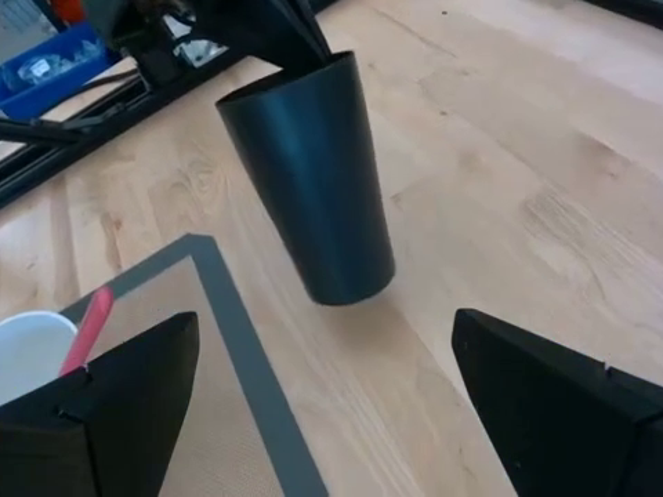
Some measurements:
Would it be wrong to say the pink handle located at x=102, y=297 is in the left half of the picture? no
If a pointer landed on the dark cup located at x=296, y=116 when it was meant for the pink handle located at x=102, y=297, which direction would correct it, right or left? left
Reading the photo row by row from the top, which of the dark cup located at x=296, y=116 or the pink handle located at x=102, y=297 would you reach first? the dark cup
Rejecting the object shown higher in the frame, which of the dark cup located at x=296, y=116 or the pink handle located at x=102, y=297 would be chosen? the pink handle
